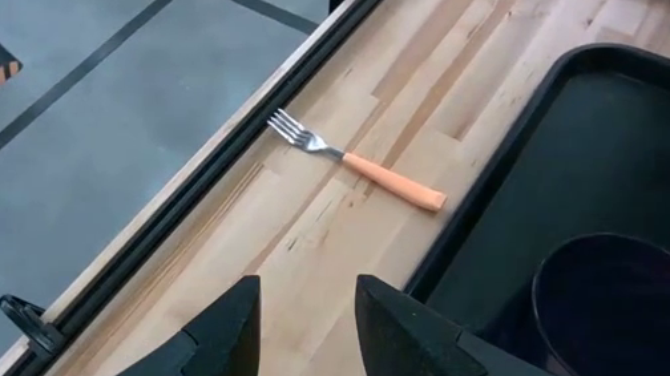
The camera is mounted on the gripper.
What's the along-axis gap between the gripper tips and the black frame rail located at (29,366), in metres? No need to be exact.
0.21 metres
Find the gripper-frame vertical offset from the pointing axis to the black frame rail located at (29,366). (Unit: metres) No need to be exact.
0.19 metres down
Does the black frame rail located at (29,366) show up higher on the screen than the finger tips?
no
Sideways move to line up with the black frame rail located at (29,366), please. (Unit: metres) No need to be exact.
0.23 metres left
